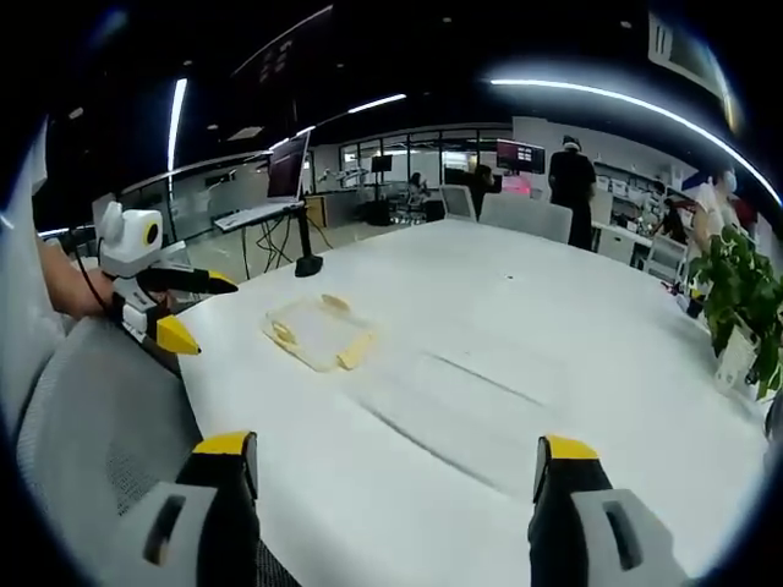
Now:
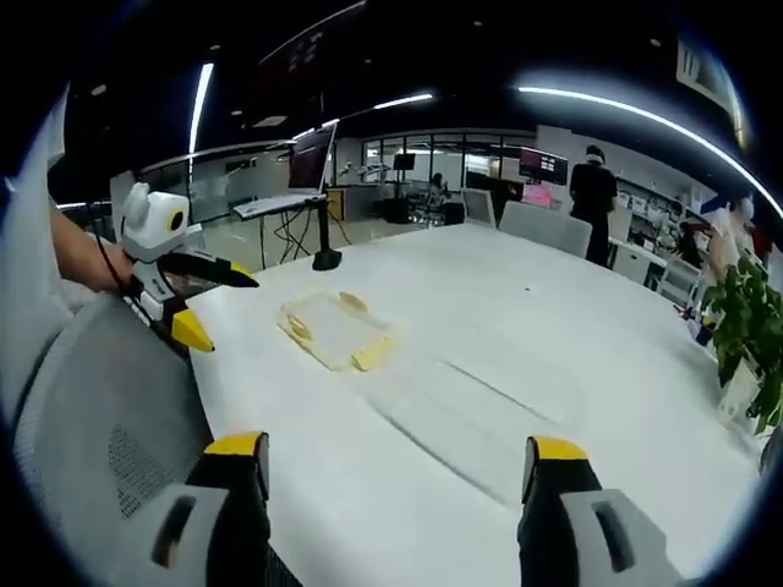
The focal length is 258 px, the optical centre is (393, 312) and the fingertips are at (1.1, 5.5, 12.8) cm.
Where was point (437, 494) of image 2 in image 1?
[431, 486]
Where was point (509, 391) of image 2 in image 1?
[497, 379]
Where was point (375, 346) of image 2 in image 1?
[360, 344]
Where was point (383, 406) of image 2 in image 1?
[370, 403]
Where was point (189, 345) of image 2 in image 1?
[176, 352]
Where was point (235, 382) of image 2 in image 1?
[223, 386]
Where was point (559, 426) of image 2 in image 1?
[551, 409]
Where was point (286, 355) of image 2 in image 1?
[272, 359]
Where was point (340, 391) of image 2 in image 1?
[326, 391]
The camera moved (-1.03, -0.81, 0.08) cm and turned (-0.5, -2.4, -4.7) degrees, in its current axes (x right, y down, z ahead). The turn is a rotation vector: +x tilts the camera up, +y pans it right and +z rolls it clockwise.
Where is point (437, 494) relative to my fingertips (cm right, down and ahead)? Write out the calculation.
Match in image 1: (431, 486)
Lens distortion: too large to triangulate
Depth ≈ 16.6 cm
Right of the camera ≈ 3.5 cm
Down from the camera ≈ 14.6 cm
Offset = (right, down, depth) - fingertips = (3.5, 14.6, 16.6) - (1.1, 5.5, 12.8) = (2.4, 9.1, 3.8) cm
Between the fingers? no
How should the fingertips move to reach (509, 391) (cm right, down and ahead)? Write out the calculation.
Match in image 1: (497, 379)
Lens distortion: too large to triangulate
Depth ≈ 26.4 cm
Right of the camera ≈ 13.3 cm
Down from the camera ≈ 9.1 cm
Offset = (right, down, depth) - fingertips = (13.3, 9.1, 26.4) - (1.1, 5.5, 12.8) = (12.2, 3.6, 13.6) cm
Between the fingers? no
